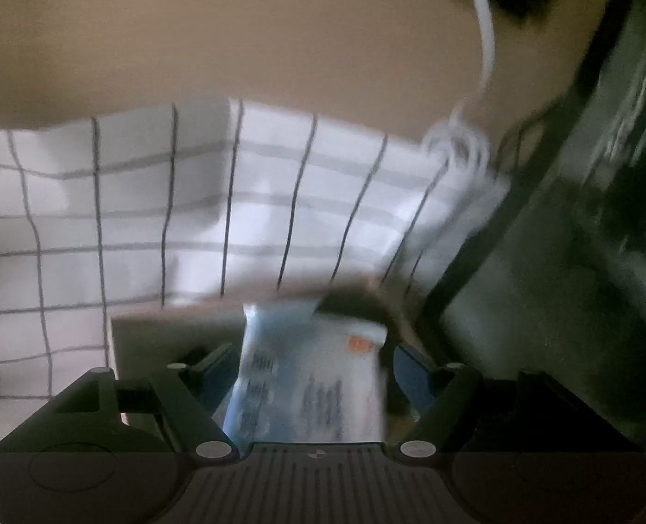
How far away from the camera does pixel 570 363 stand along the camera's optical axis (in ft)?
0.653

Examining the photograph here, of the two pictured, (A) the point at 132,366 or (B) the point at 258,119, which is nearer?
(A) the point at 132,366

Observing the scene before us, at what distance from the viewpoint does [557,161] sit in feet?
0.674

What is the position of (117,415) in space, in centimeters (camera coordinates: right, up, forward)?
(-4.7, -3.5, 6.4)

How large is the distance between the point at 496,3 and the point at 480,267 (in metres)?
0.221

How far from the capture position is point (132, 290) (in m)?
0.215

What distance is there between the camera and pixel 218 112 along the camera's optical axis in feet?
0.607

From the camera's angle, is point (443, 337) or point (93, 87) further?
point (443, 337)

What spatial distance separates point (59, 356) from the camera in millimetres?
183

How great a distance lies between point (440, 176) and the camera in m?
0.233

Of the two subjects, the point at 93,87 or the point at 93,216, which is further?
the point at 93,216

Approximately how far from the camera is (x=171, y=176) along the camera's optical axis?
7.30 inches

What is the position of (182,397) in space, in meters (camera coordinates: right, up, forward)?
(-0.036, -0.035, 0.079)

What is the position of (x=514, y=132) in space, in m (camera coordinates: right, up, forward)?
(0.182, 0.123, 0.279)

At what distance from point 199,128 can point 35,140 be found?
94mm

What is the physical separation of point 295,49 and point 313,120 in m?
0.047

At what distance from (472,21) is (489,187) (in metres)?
0.132

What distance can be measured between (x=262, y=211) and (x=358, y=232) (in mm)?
77

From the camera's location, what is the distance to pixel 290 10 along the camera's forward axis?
0.530ft

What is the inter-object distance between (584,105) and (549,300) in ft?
0.478

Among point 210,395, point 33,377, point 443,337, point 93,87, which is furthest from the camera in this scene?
point 443,337

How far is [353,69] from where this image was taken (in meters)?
0.201

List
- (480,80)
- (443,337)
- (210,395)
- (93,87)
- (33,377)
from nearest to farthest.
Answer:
(210,395) < (93,87) < (33,377) < (480,80) < (443,337)
